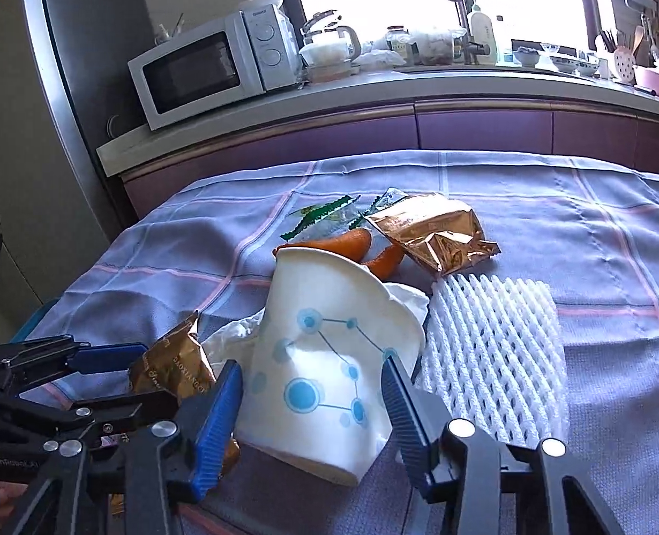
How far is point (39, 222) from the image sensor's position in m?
0.651

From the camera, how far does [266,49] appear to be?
69.4cm

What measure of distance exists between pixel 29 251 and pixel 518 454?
1.183 metres

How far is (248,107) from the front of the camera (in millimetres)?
621

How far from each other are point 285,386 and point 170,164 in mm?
734

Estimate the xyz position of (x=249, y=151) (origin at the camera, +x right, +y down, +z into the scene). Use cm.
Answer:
(-16.7, -25.1, 66.1)

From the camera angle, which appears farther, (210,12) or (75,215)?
(210,12)

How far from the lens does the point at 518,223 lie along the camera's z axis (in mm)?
246

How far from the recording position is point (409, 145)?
0.642 metres

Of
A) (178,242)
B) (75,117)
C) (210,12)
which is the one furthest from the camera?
(210,12)

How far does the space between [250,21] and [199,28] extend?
0.137 meters

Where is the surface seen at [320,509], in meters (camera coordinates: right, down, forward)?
(-0.002, 0.100, 0.109)

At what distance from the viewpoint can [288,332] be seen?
0.366 ft

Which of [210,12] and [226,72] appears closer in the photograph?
[226,72]

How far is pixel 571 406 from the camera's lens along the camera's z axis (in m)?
0.116

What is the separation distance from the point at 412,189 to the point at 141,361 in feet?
0.941

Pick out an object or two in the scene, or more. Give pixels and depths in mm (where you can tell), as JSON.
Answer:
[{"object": "teal bin", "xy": [35, 322]}, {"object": "kitchen counter", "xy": [361, 92], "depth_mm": 586}, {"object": "steel fridge", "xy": [2, 92]}, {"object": "microwave", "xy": [211, 68], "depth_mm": 714}]

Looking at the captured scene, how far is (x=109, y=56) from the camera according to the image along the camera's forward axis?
0.667 meters
